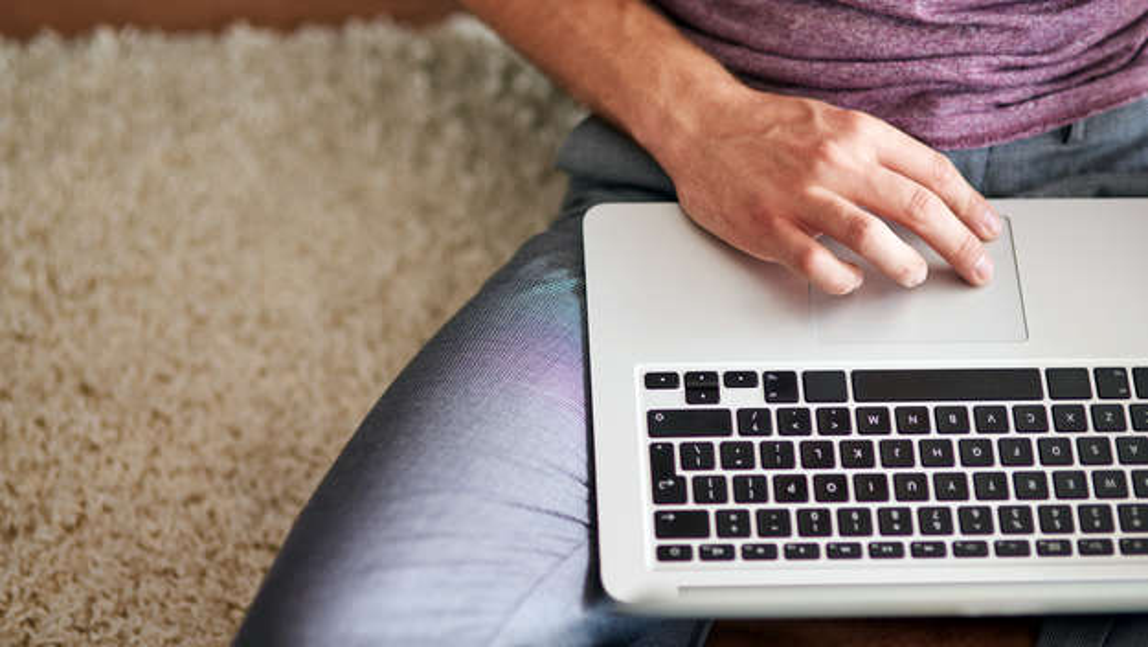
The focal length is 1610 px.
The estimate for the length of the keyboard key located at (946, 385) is 9.2 centimeters.
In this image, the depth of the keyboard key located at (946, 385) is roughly 78.6 centimeters.
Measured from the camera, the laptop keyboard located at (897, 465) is 77.1 centimeters away.
